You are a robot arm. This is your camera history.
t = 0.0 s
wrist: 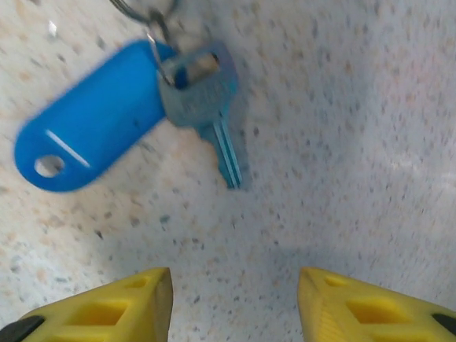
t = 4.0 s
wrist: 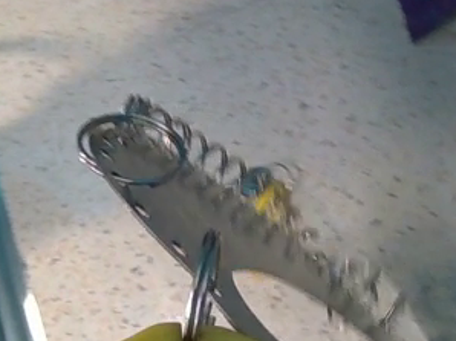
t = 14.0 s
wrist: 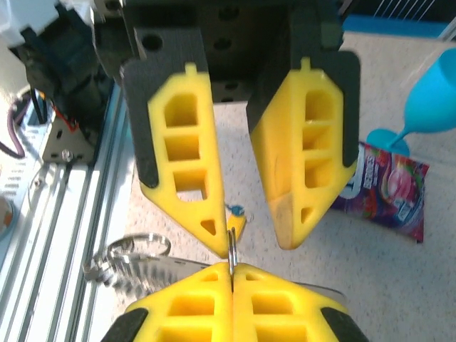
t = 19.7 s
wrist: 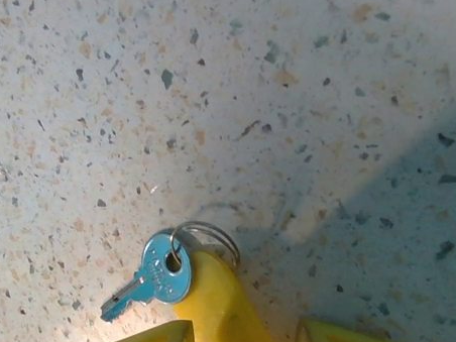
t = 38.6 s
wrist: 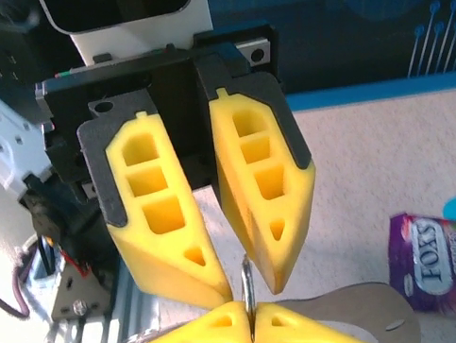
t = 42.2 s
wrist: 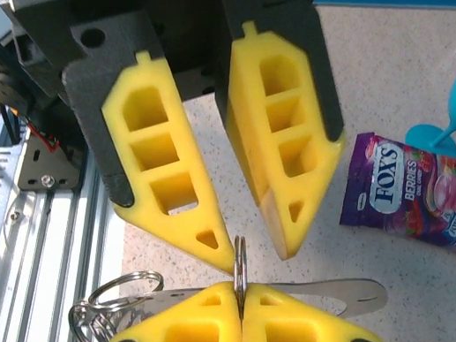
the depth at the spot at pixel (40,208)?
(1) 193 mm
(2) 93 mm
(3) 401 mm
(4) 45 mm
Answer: 3
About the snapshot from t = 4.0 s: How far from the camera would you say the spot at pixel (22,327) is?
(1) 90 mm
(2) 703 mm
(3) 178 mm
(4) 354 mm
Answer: 4
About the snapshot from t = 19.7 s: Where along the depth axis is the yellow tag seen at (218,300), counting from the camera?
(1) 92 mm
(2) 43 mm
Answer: 1
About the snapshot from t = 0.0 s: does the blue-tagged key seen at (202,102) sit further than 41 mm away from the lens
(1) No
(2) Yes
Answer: 2
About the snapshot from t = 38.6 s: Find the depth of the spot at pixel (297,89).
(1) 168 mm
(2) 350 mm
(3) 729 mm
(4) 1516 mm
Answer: 3
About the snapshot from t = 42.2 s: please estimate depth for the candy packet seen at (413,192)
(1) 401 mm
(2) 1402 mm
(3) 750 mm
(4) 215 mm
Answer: 1
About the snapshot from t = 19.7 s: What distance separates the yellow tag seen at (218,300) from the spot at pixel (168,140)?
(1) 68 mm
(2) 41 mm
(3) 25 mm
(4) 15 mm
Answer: 2
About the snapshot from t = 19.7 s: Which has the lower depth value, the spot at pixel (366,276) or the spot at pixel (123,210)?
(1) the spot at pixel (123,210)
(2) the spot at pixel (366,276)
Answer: 2
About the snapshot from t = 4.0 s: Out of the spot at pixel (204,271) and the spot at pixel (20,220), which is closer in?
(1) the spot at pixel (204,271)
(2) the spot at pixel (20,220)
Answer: 1
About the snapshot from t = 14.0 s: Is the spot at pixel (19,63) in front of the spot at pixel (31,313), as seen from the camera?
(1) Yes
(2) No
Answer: 2
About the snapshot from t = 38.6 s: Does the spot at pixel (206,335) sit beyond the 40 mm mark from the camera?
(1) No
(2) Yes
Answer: 2
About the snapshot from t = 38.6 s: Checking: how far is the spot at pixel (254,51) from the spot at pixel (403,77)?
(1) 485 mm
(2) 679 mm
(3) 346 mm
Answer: 2
